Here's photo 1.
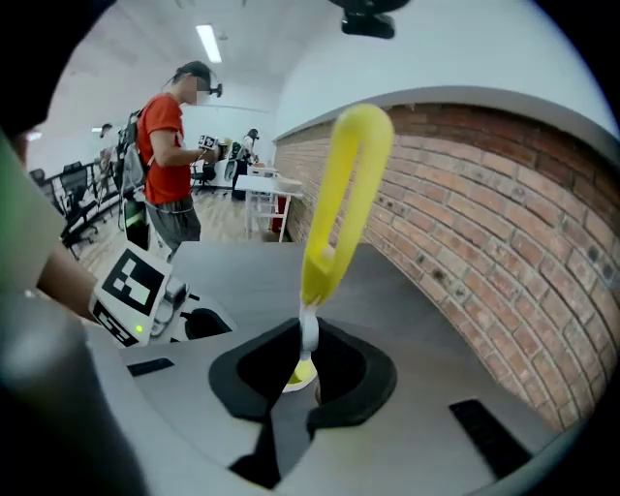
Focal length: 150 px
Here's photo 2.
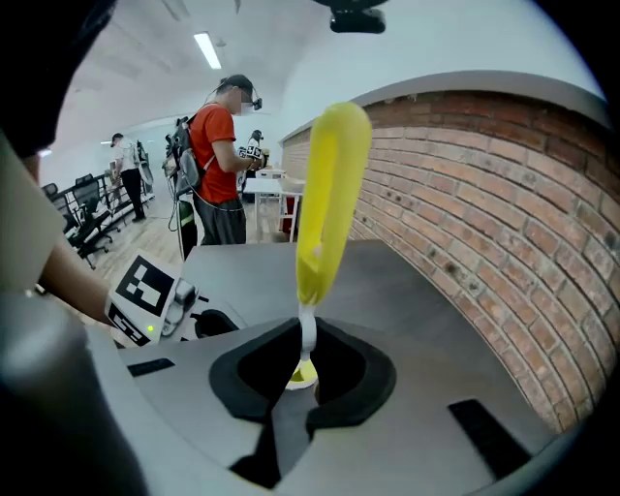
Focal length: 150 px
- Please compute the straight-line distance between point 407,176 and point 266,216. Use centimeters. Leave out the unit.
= 220.4
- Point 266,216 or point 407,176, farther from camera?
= point 266,216
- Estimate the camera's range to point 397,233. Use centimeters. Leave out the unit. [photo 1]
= 57.2
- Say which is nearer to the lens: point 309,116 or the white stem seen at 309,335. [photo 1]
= white stem seen at 309,335
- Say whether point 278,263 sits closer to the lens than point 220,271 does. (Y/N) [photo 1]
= N
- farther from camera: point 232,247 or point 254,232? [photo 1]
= point 254,232
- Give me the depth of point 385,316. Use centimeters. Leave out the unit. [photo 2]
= 31.7
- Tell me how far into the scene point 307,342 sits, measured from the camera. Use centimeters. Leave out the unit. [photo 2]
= 9.0
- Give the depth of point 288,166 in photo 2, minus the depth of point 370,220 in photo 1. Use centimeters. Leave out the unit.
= 184.7
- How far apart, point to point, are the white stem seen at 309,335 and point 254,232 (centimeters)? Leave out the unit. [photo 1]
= 197.3
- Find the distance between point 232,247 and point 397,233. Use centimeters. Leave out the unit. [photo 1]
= 64.2
